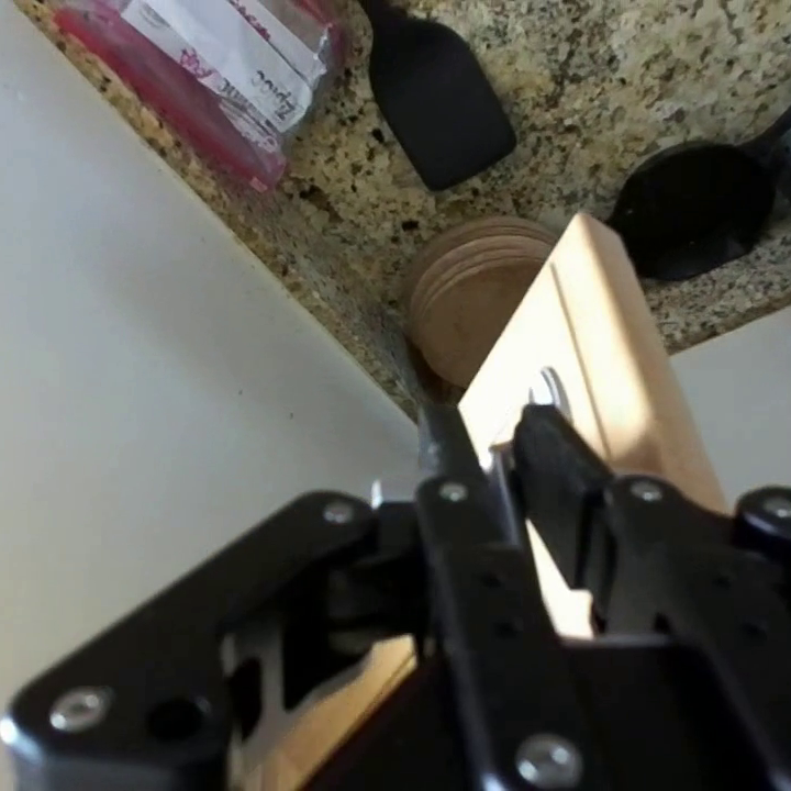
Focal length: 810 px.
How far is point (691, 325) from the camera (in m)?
0.822
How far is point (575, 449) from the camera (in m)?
0.147
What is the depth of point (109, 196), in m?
0.562
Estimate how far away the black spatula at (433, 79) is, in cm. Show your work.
True size ~ 9.2 cm
Opposite edges: (379, 108), (475, 57)
Size in pixels = sqrt((475 - 379)**2 + (108 - 57)**2) = 109 px
Distance from the camera = focal length * true size / size in pixels = 810 * 9.2 / 109 = 68.4 cm
